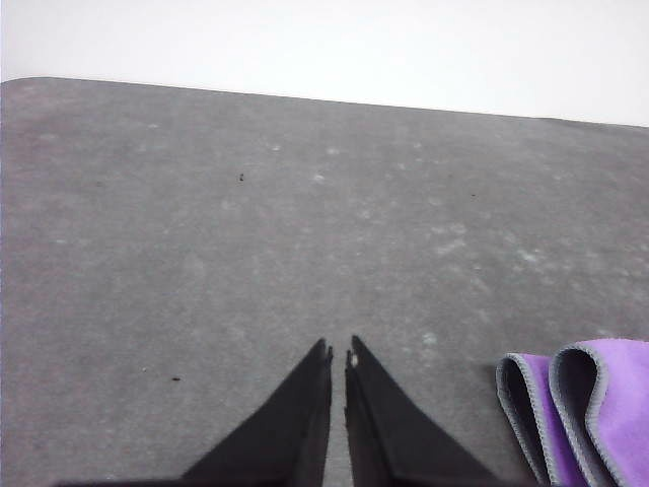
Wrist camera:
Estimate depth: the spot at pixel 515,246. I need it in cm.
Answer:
40.7 cm
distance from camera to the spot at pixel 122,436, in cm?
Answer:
22.0 cm
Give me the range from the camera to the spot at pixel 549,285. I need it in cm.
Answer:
36.2 cm
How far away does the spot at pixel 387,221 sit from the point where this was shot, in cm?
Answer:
41.9 cm
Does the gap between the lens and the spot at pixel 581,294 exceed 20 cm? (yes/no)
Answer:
Yes
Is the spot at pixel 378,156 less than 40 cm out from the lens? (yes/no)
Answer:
No
